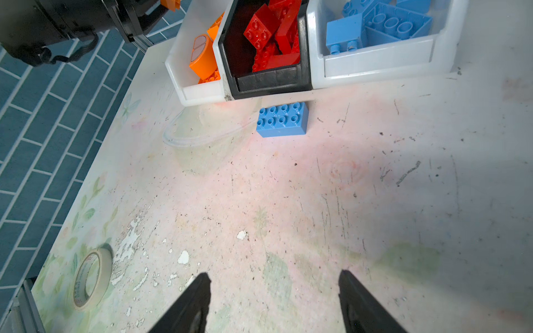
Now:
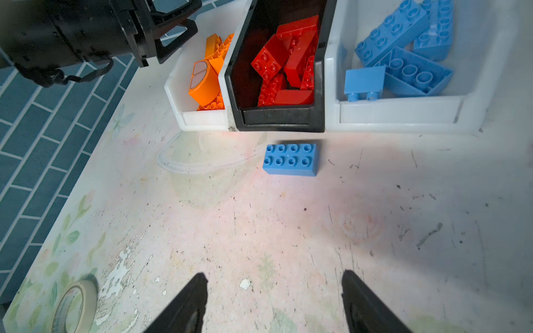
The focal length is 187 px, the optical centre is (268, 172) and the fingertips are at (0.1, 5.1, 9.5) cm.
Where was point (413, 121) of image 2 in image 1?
[391, 66]
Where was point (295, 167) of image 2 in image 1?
[285, 125]
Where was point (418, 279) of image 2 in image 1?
[396, 213]
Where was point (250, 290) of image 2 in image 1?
[246, 239]
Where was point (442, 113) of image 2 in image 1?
[417, 54]
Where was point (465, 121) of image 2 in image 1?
[439, 58]
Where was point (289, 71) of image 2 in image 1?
[279, 38]
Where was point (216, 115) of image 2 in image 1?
[213, 85]
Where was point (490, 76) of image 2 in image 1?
[456, 9]
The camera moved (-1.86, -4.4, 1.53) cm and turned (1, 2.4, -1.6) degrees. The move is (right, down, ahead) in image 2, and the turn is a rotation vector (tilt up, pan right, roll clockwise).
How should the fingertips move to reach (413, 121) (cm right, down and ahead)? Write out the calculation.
Same point in image 1: (391, 66)
Lens distortion: small, but non-square pixels can throw off triangulation
Depth by eye ≈ 16.9 cm
Right of the camera ≈ 13.0 cm
Down from the camera ≈ -4.3 cm
From the fingertips = (right, down, depth) − fingertips = (13.0, -4.3, 16.9) − (0.1, 5.1, 9.5) = (12.9, -9.4, 7.4) cm
Between the fingers? no
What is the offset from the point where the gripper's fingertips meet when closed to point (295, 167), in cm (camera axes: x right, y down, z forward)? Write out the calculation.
Same point in image 1: (285, 125)
Lens distortion: small, but non-square pixels can throw off triangulation
Depth by eye ≈ 21.8 cm
Right of the camera = (x − centre x) × depth / focal length = (295 − 268) × 21.8 / 187 = 3.1 cm
Down from the camera = (y − centre y) × depth / focal length = (167 − 172) × 21.8 / 187 = -0.6 cm
From the fingertips = (right, down, depth) − fingertips = (3.1, -0.6, 21.8) − (0.1, 5.1, 9.5) = (3.0, -5.7, 12.3) cm
Between the fingers? no
